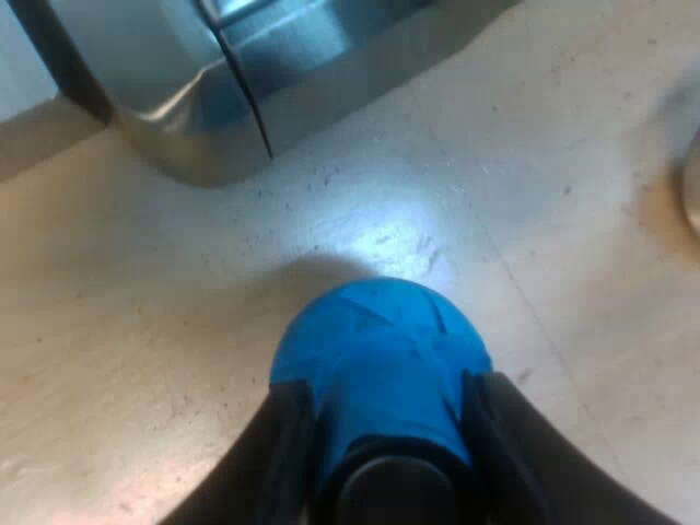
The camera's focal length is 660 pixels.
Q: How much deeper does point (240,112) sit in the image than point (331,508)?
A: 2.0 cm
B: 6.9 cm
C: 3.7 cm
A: C
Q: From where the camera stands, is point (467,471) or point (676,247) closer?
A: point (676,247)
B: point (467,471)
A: B
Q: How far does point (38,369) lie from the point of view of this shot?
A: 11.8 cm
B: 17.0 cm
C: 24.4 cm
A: B
